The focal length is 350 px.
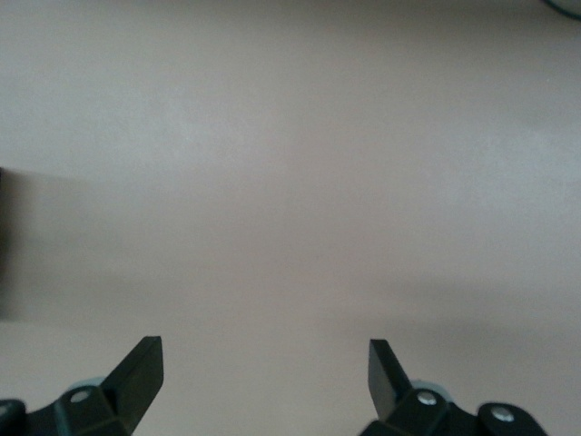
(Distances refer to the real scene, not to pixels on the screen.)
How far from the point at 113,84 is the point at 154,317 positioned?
0.380m

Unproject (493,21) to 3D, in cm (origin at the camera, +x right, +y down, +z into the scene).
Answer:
(29.6, -29.2, 51.3)

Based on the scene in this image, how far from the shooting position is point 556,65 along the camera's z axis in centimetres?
51.3

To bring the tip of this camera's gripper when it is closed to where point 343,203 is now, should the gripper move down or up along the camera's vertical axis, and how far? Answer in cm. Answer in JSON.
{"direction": "up", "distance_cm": 8.4}

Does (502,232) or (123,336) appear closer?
(502,232)

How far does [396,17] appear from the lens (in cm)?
52.0

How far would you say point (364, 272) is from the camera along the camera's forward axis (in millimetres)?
552

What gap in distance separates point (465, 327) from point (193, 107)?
0.548 metres

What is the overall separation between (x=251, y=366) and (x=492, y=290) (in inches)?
15.79

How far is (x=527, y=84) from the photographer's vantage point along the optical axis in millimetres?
517

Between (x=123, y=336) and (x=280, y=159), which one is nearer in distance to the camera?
(x=280, y=159)

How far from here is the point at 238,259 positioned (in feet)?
1.840

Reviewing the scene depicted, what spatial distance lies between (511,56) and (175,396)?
75.2cm

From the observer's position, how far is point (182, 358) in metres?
0.579

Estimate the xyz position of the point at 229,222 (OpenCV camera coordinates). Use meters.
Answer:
(-0.101, 0.006, 0.557)

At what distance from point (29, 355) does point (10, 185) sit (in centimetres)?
28.9

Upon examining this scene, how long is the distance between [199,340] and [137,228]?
0.208 metres

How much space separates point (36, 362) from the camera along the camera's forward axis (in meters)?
0.593

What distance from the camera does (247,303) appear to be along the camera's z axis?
1.857 feet

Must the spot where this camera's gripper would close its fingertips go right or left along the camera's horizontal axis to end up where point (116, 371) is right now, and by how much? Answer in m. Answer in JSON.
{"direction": "left", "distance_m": 0.051}

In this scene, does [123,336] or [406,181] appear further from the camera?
[123,336]

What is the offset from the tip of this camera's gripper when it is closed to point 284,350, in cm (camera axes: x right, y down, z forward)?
(-0.3, 15.2, 40.5)

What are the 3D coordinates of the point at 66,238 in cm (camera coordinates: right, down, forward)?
(-37.2, 3.1, 57.4)

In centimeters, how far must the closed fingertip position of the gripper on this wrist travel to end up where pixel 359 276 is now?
40.7

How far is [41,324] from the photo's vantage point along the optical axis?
0.587 metres
